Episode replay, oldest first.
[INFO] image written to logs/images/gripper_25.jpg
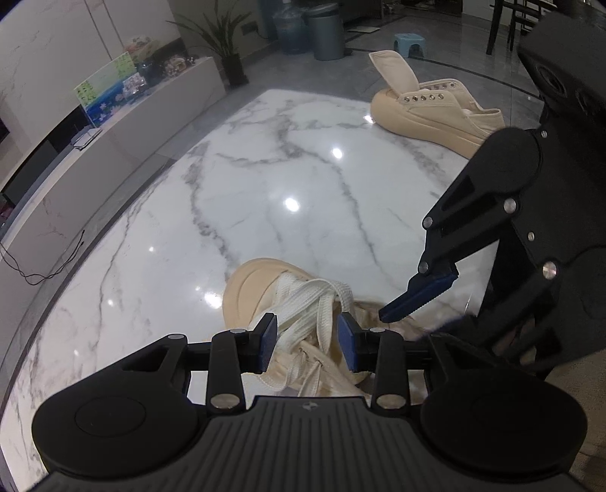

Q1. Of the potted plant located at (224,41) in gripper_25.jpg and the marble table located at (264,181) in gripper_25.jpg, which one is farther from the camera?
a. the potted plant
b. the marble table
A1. a

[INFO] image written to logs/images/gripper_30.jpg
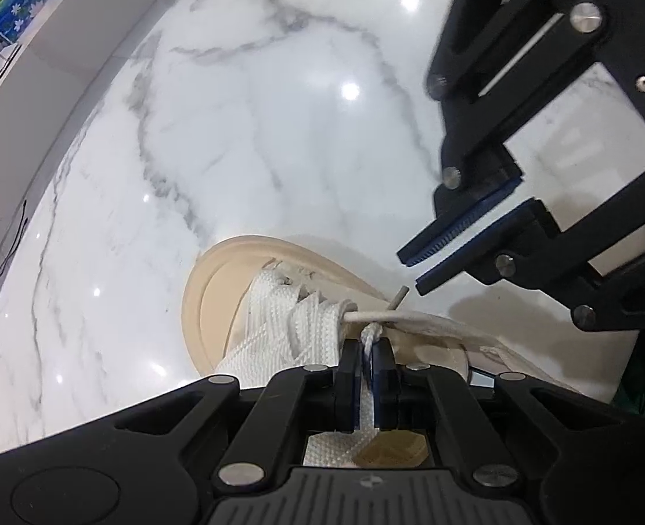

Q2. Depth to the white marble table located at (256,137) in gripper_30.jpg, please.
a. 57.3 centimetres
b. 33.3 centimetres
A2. b

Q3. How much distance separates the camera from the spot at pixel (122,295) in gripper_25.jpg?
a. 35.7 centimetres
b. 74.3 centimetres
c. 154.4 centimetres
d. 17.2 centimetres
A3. a

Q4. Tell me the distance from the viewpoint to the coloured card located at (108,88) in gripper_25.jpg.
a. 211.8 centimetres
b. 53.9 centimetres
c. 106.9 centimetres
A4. c

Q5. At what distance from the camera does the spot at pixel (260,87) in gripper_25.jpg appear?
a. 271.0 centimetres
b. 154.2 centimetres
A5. b

